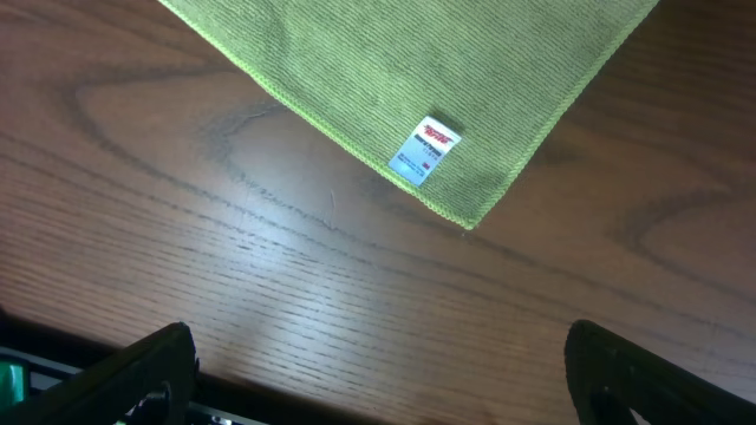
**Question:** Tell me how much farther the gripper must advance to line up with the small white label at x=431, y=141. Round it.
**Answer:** Around 13 cm

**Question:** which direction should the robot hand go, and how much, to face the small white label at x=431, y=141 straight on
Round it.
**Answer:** 3 cm to the right; 2 cm up

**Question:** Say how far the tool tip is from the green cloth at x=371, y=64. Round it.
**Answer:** Around 15 cm

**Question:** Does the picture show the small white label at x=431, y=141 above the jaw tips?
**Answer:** Yes

